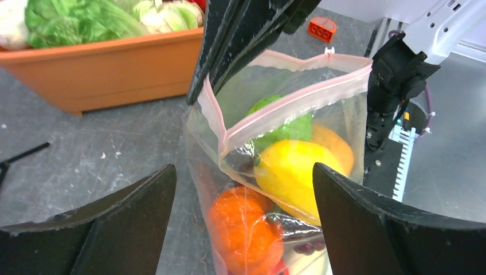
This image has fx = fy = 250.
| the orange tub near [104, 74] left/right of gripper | Left |
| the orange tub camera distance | 37.2 centimetres |
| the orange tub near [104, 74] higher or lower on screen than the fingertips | Higher |
